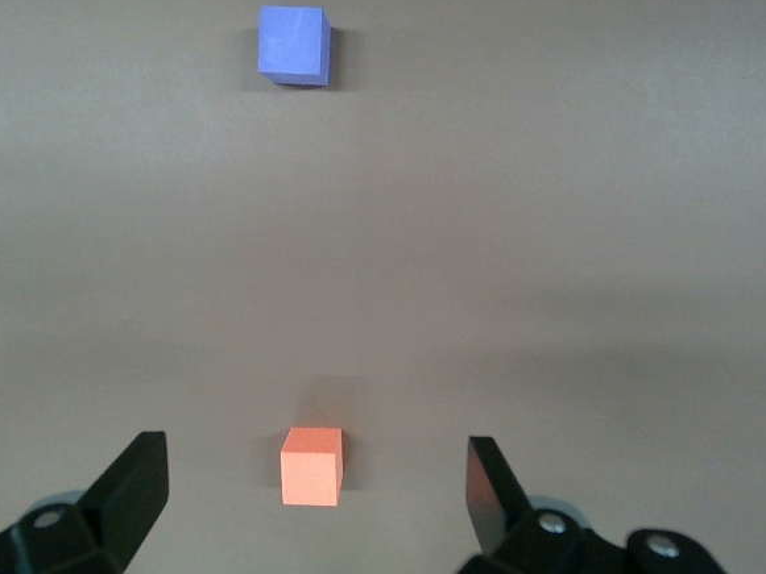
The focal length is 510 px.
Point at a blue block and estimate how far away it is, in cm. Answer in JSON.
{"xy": [294, 34], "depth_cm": 47.5}
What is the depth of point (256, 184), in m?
0.564
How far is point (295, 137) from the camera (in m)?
0.552
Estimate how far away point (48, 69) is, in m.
0.560
